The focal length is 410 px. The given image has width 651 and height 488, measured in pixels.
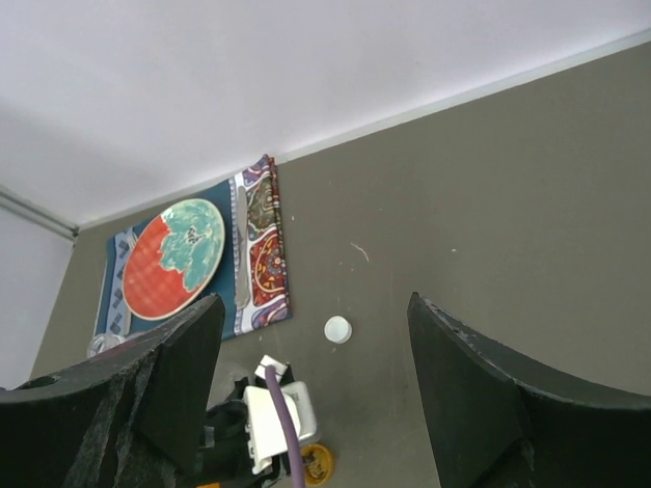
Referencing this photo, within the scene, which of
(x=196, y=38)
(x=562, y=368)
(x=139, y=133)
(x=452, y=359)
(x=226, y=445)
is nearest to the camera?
(x=452, y=359)

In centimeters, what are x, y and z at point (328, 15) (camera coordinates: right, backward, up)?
(0.4, -50.8, 28.6)

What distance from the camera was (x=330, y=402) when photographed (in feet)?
1.53

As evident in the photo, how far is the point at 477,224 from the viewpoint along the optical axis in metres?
0.48

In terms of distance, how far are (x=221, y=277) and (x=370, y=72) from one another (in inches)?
14.77

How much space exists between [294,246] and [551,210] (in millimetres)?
335

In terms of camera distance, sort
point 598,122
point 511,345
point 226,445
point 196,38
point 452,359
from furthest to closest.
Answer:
point 196,38 → point 598,122 → point 511,345 → point 226,445 → point 452,359

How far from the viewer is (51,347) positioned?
75.8cm

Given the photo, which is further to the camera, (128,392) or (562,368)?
(562,368)

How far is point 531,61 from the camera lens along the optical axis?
552 mm

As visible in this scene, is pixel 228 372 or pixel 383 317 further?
pixel 228 372

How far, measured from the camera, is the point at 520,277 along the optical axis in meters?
0.43

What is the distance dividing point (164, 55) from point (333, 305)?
16.33 inches

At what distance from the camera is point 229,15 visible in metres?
0.51

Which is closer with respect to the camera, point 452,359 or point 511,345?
point 452,359

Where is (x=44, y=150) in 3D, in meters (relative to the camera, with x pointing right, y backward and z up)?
(-0.506, -0.726, 0.169)

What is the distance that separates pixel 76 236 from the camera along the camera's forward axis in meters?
0.94

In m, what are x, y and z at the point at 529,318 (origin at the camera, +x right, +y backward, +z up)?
(0.208, -0.412, -0.076)

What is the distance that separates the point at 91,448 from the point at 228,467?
303mm

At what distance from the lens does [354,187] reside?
597mm

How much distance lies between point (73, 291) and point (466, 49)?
0.83 m

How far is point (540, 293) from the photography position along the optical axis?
0.42 meters

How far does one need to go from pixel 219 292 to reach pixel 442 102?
43.7 cm
